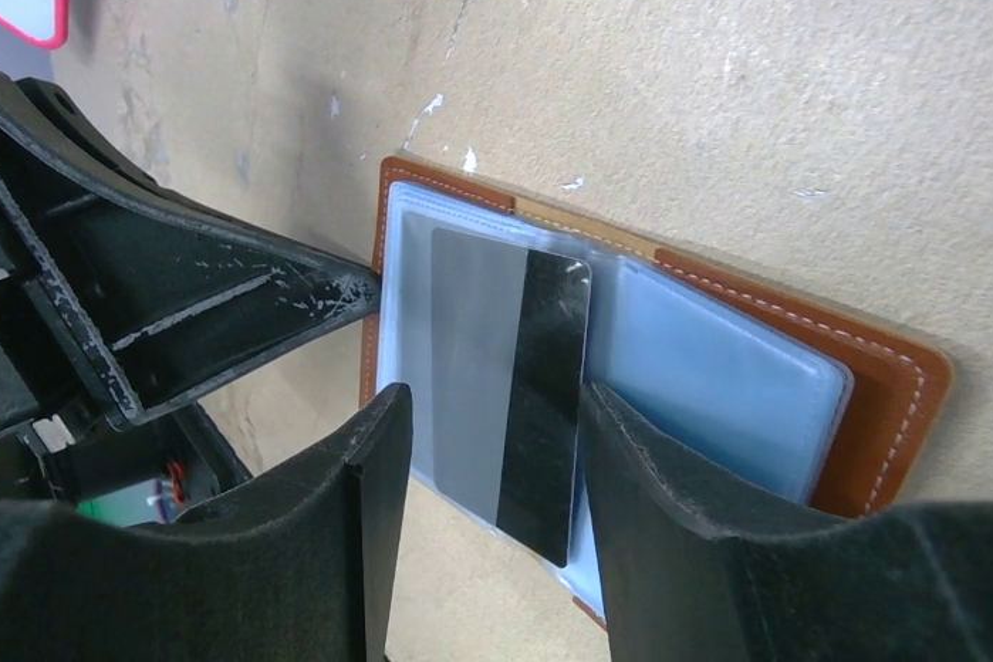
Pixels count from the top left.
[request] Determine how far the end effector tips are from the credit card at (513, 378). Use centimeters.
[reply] about 1.5 cm
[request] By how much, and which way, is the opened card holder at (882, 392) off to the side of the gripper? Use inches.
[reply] right by 2.7 in
